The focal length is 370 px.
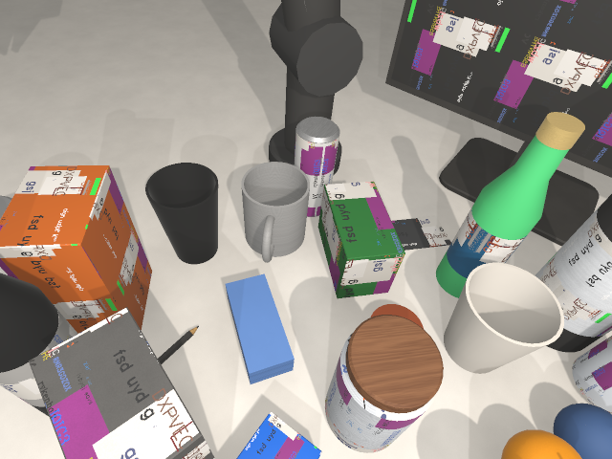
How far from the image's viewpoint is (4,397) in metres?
0.352

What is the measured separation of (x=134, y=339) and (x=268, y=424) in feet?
0.497

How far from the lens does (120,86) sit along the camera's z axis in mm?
726

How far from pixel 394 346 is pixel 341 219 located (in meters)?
0.181

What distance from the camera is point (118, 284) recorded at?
34.3 centimetres

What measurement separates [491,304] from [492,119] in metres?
0.306

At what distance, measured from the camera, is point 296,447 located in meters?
0.315

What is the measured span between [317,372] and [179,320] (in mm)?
162

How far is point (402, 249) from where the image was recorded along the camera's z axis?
0.402m

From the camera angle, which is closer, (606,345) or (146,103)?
(606,345)

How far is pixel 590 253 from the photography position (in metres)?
0.348

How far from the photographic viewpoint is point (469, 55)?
1.765 ft

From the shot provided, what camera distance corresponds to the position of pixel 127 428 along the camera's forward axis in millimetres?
205

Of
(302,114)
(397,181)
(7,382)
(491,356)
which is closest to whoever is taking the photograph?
(7,382)

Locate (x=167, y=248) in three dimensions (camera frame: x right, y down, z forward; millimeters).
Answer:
(-177, 24, 480)

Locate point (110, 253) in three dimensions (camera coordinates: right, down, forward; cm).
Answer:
(-17.1, 2.1, 32.8)

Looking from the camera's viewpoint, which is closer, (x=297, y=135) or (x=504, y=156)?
(x=297, y=135)
